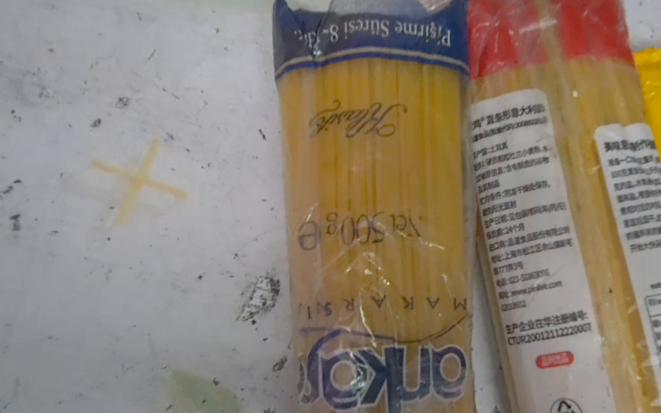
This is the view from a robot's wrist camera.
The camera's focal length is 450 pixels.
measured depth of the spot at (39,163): 186 millimetres
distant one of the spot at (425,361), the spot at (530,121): The spot at (530,121)
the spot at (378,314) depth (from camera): 140 millimetres
